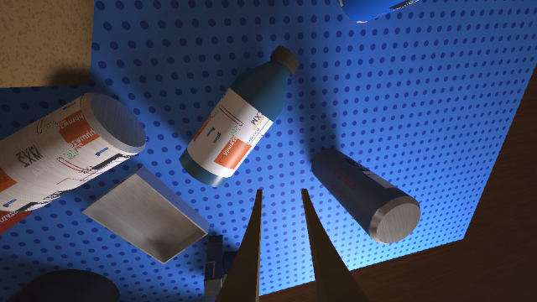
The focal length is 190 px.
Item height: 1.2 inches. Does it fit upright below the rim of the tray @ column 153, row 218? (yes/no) no
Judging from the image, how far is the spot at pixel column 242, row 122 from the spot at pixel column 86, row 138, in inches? 5.0 inches
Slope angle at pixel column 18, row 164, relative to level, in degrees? 12 deg
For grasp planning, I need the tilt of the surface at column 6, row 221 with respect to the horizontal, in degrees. 90 deg
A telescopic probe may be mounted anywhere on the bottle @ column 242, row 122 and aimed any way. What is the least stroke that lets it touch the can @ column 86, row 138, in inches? 1.4 inches
